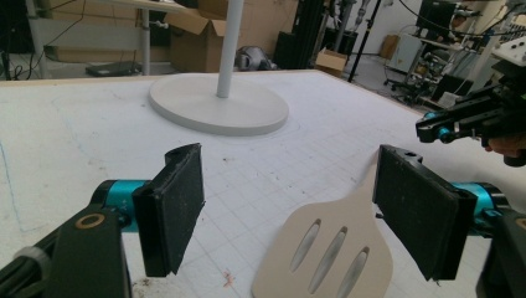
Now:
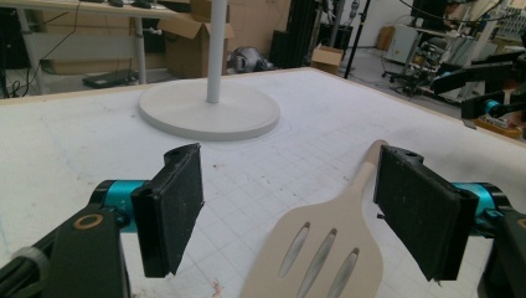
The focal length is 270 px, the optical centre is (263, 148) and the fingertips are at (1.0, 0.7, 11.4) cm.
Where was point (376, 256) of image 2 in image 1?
[386, 256]
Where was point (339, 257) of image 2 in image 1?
[349, 254]
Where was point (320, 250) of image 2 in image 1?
[331, 246]
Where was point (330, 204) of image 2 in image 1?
[339, 203]
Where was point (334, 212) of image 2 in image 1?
[343, 211]
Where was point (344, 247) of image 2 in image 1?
[354, 245]
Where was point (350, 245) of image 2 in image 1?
[360, 243]
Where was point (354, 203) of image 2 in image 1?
[363, 203]
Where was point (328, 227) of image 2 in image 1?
[338, 225]
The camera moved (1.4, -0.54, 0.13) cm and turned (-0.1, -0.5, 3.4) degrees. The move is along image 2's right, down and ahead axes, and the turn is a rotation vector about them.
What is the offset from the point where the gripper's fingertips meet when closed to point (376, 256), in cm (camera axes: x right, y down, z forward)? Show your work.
Match in image 1: (386, 256)
Lens distortion: small
With the camera's turn undone = (386, 256) rotated by (0.1, 0.5, -3.4) degrees = (395, 248)
Shift in x = 395 - 376 = 19 px
Pixels from centre = 395 - 263 = 132 px
Depth = (focal length * move right - pixels from centre * move ahead) / shift = (270 * 1.4 - 132 * 0.13) / 19 = (378 - 17.16) / 19 = 360.84 / 19 = 19.0 cm
Right of the camera = (x - centre x) * depth / focal length = (376 - 263) * 19.0 / 270 = 8.0 cm
Down from the camera = (y - centre y) * depth / focal length = (256 - 148) * 19.0 / 270 = 7.6 cm
Offset = (right, down, depth) - fingertips = (8.0, 7.6, 19.0) - (1.0, 0.7, 11.4) = (7.0, 6.9, 7.6) cm
Between the fingers? no
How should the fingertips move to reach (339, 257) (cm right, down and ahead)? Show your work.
Match in image 1: (349, 254)
Lens distortion: small
With the camera's turn undone = (349, 254) rotated by (0.1, 0.5, -3.4) degrees = (358, 248)
Shift in x = 358 - 339 = 19 px
Pixels from centre = 358 - 263 = 95 px
Depth = (focal length * move right - pixels from centre * move ahead) / shift = (270 * 1.4 - 95 * 0.13) / 19 = (378 - 12.35) / 19 = 365.65 / 19 = 19.2 cm
Right of the camera = (x - centre x) * depth / focal length = (339 - 263) * 19.2 / 270 = 5.4 cm
Down from the camera = (y - centre y) * depth / focal length = (257 - 148) * 19.2 / 270 = 7.8 cm
Offset = (right, down, depth) - fingertips = (5.4, 7.8, 19.2) - (1.0, 0.7, 11.4) = (4.4, 7.1, 7.8) cm
Between the fingers? no
